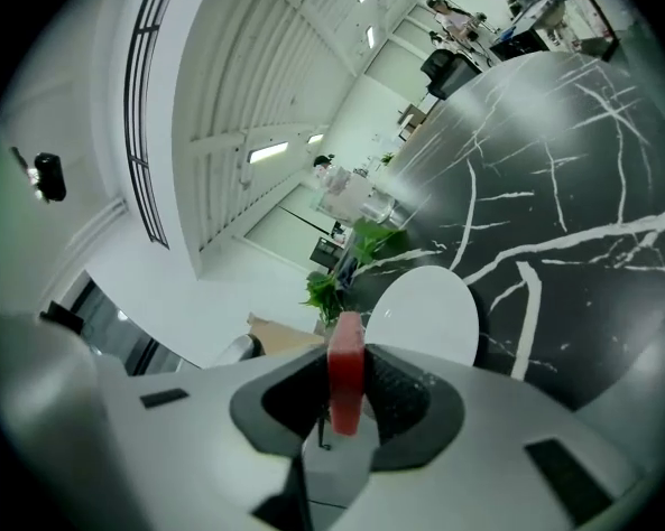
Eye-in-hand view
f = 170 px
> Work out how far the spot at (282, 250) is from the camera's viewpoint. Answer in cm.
Approximately 368.2cm.
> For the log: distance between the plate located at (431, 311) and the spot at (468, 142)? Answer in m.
Approximately 0.271m.
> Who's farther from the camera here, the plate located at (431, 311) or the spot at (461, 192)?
The spot at (461, 192).
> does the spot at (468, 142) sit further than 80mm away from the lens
Yep.
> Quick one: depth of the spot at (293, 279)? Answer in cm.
Approximately 326.3cm.
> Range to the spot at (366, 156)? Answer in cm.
Approximately 494.9cm.
